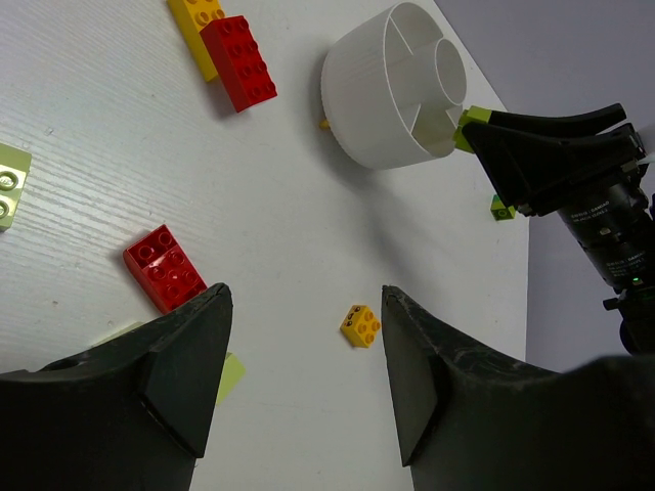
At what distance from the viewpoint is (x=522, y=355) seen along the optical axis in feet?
2.54

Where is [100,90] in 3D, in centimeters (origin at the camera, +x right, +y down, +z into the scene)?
(-14.5, -10.5, 26.2)

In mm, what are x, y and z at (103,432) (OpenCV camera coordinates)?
(-34, 29, 63)

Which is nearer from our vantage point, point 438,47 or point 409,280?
point 438,47

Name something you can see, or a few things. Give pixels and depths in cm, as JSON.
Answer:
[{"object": "small orange-yellow lego", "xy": [361, 324], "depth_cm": 40.5}, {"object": "red lego", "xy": [166, 268], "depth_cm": 26.7}]

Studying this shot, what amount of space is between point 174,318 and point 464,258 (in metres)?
0.58

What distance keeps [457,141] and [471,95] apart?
398 millimetres

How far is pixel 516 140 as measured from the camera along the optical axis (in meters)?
0.33

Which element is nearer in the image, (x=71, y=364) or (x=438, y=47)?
(x=71, y=364)

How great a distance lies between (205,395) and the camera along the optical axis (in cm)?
11.5

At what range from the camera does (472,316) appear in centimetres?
63.0

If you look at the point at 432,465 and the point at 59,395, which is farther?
the point at 432,465

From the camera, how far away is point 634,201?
12.79 inches

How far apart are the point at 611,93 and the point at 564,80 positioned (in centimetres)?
9.4

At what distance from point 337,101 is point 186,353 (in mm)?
324

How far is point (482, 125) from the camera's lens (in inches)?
13.32

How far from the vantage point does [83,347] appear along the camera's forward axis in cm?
24.5

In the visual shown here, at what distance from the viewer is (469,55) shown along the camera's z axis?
698 mm
